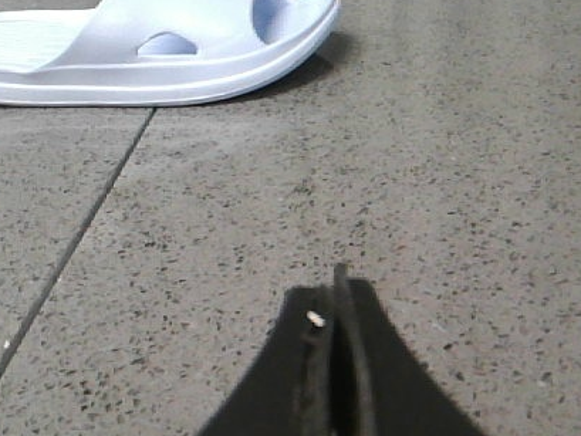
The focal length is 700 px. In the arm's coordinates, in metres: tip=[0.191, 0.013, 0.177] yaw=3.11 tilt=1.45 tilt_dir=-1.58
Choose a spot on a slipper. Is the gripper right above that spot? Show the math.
Slipper: pixel (178, 34)
Where the gripper would land: below the image
Gap right in the image ≈ -0.081 m
Gap up in the image ≈ 0.263 m
Image right, in the arm's axes = (cos(yaw), sin(yaw)) = (cos(3.11), sin(3.11)) = (-1.000, 0.032)
Image up, in the arm's axes = (-sin(yaw), cos(yaw)) = (-0.032, -1.000)
Move = gap right × image right + gap up × image up = -0.081 × (-1.000, 0.032) + 0.263 × (-0.032, -1.000) = (0.073, -0.266) m
New position = tip + move = (0.191, 0.013) + (0.073, -0.266) = (0.264, -0.253) m
Distance to move = √(0.073² + (-0.266)²) = 0.276 m
Lined up (within 0.02 m)? 0.276 ≥ 0.02, so no
